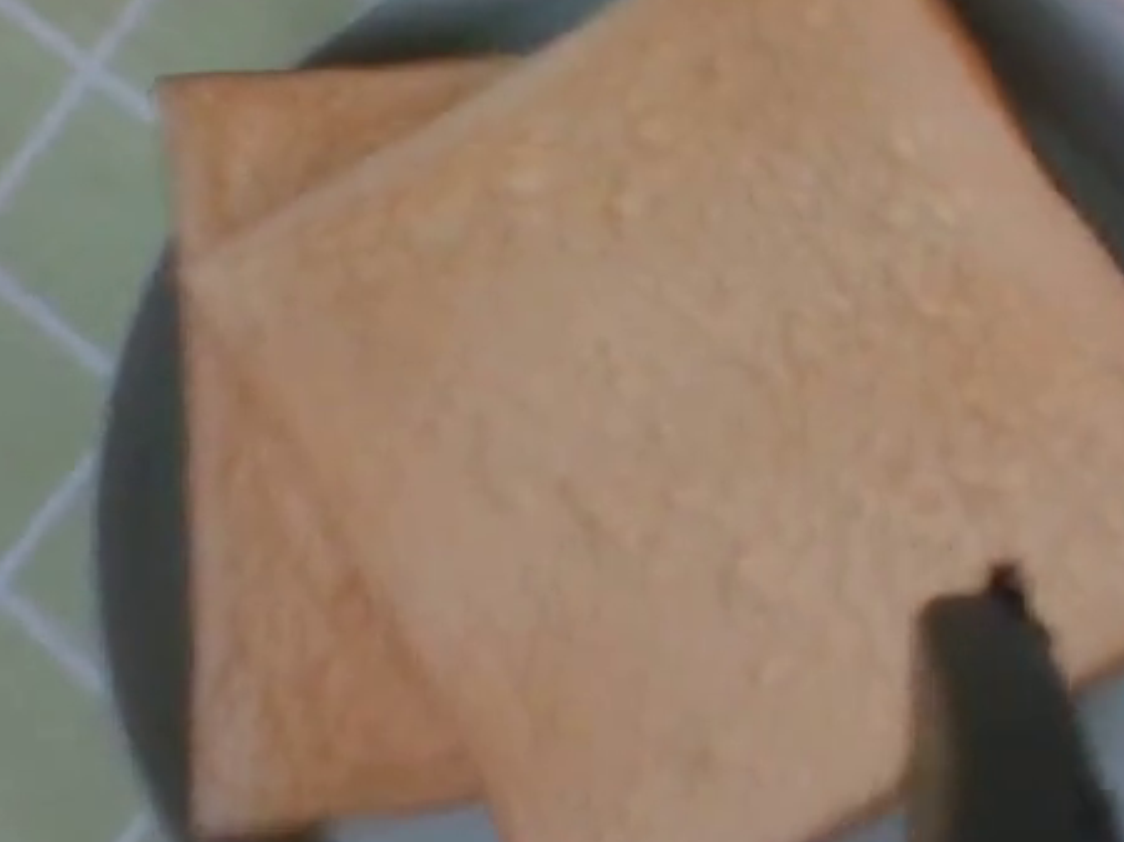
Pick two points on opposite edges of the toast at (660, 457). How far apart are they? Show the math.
Physical span ≈ 11.0 cm
Edge pixels: (392, 616), (1074, 213)
Span in pixels = sqrt((1074 - 392)^2 + (616 - 213)^2) = 792 px
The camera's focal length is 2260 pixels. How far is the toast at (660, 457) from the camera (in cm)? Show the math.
Depth = focal length * physical span / span in pixels = 2260 * 11.0 / 792 = 31.4 cm
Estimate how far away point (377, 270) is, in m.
0.328
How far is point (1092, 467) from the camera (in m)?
0.302
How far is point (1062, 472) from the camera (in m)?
0.302
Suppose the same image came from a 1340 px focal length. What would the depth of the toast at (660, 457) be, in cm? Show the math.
Depth = focal length * physical span / span in pixels = 1340 * 11.0 / 792 = 18.6 cm
